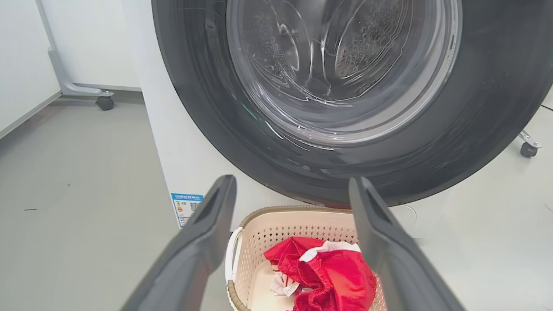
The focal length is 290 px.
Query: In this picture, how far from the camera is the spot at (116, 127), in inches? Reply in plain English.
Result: Roughly 41.9in.
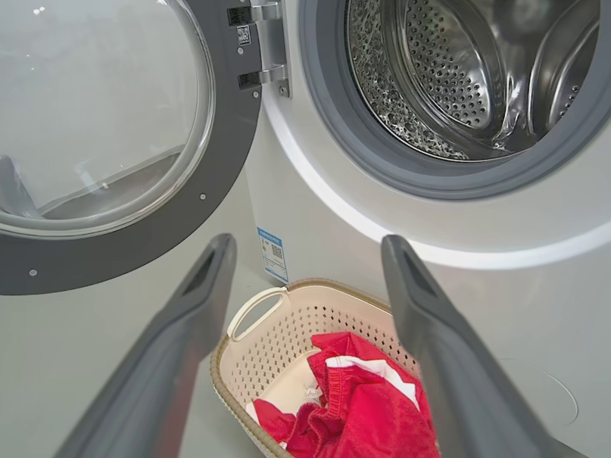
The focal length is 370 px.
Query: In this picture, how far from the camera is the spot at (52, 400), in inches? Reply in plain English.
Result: Roughly 22.4in.
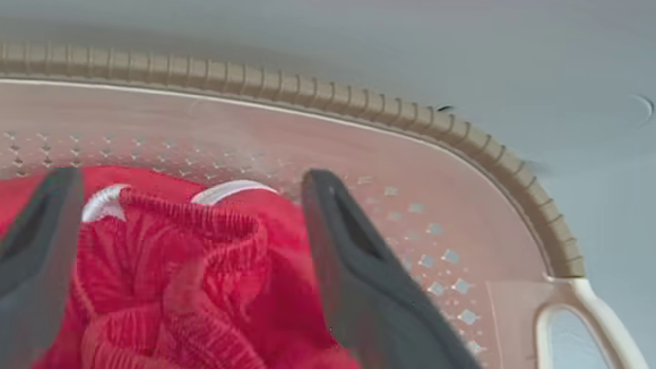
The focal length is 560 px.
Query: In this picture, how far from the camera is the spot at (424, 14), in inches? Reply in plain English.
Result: Roughly 7.9in.
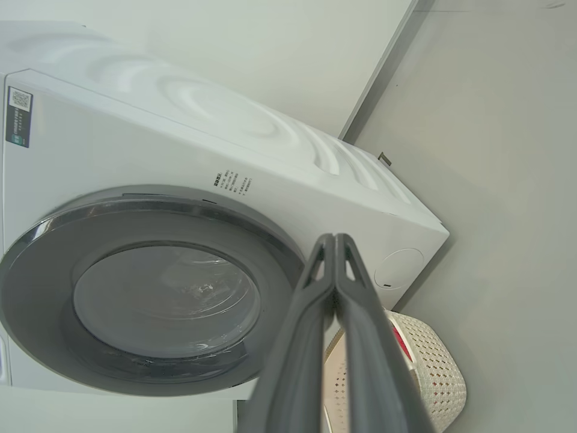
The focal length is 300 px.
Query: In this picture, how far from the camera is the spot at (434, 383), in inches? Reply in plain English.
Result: Roughly 14.2in.
